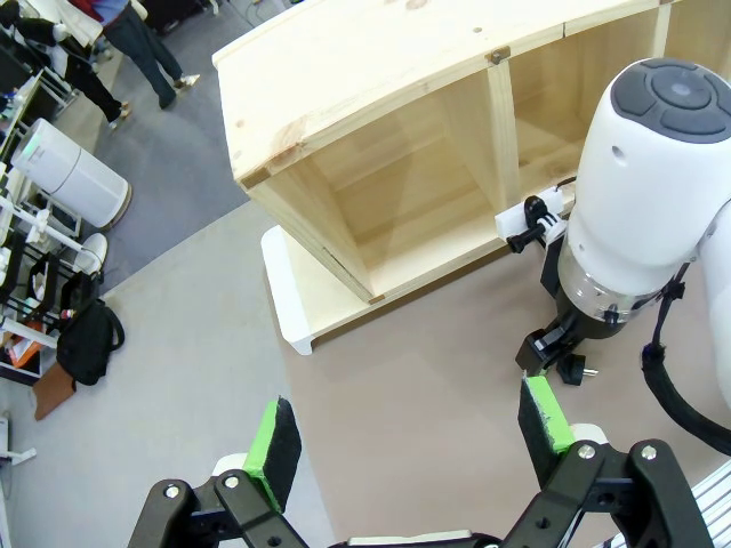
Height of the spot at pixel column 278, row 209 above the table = 11.3 inches.
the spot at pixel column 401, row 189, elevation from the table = 2.8 inches.
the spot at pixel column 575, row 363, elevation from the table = 1.2 inches.
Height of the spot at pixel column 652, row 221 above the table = 13.1 inches.
